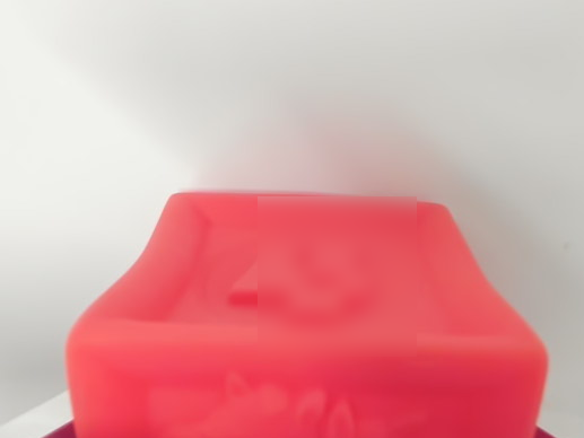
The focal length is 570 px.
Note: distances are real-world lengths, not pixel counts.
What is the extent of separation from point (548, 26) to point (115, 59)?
0.079 m

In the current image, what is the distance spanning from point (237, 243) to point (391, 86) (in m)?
0.042

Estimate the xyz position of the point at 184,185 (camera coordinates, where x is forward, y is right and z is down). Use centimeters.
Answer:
(11.3, -2.1, -0.7)

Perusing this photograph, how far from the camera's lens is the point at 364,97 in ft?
0.349

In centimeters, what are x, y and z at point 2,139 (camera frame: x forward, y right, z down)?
(11.2, -5.5, -1.5)

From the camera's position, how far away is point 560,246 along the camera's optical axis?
0.114 metres

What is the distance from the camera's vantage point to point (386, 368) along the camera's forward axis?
66 millimetres

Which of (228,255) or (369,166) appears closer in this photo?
(228,255)

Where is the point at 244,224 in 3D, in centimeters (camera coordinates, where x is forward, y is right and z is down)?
(9.7, -0.8, 0.1)

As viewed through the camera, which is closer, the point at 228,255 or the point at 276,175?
the point at 228,255

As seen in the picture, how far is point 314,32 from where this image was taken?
0.338 ft

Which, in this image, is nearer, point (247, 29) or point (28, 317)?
point (247, 29)

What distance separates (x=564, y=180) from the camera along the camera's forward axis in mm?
109

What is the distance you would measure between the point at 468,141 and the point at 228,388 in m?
0.067

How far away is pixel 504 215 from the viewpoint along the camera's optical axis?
0.112m

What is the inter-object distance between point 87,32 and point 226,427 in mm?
75

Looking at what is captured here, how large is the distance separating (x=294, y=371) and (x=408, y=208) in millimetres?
46

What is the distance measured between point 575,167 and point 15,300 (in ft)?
0.381

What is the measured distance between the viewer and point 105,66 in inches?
4.21

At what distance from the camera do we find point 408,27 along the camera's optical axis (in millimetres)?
102

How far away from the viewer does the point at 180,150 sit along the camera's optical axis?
11.1 centimetres
